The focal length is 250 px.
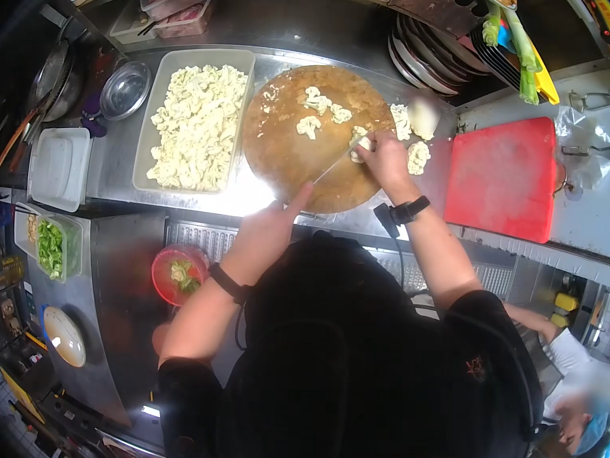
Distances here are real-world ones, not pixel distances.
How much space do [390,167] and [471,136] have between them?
429 mm

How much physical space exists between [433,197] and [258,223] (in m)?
0.564

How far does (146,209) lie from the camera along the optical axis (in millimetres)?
881

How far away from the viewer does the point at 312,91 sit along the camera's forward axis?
490 millimetres

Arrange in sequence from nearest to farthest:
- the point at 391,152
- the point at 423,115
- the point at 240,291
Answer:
the point at 240,291 < the point at 391,152 < the point at 423,115

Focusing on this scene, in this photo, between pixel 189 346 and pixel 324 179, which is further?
pixel 324 179

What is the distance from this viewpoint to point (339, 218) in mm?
660

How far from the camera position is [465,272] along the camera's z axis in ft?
1.146

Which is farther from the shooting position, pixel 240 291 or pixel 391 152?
pixel 391 152

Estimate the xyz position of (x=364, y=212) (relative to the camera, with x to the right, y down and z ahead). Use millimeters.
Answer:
(165, -47, 665)

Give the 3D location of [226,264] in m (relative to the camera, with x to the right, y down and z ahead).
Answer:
(-0.125, 0.056, 0.377)

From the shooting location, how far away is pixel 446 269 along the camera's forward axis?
0.357 m

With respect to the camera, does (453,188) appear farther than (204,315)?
Yes

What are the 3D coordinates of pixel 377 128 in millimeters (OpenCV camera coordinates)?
(171, -242, 534)

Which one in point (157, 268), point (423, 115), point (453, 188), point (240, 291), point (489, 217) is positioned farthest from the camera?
point (157, 268)

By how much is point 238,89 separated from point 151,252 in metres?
0.940

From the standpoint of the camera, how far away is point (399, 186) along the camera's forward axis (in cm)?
41.5

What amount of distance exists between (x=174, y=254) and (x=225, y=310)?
0.824 meters

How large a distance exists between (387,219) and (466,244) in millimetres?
1657

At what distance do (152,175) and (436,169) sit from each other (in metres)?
0.796

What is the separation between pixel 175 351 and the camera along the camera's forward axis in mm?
308

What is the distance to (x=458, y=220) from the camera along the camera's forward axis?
62.5 cm

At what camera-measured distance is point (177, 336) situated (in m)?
0.316
